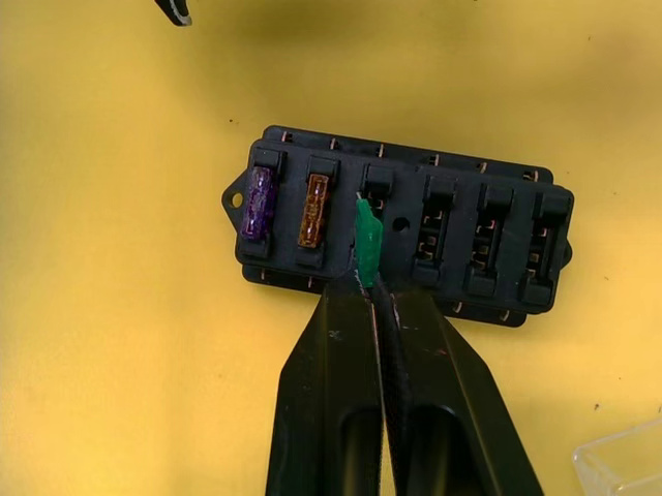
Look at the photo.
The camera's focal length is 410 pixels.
Q1. What's the spatial distance between the green fuse near x=367, y=240 and the purple fuse near x=256, y=204?
Options: 2 centimeters | 1 centimeter | 6 centimeters | 3 centimeters
A1. 3 centimeters

Q2. What's the spatial distance between pixel x=318, y=144 and pixel x=611, y=153?
Options: 4 centimeters | 9 centimeters | 14 centimeters | 6 centimeters
A2. 9 centimeters

Q3. What's the spatial distance between pixel x=9, y=304 and pixel x=230, y=430?
Options: 12 centimeters | 9 centimeters
A3. 9 centimeters

Q4. What's the spatial distance between pixel x=320, y=262 and pixel x=444, y=162?
Options: 3 centimeters | 5 centimeters
A4. 5 centimeters

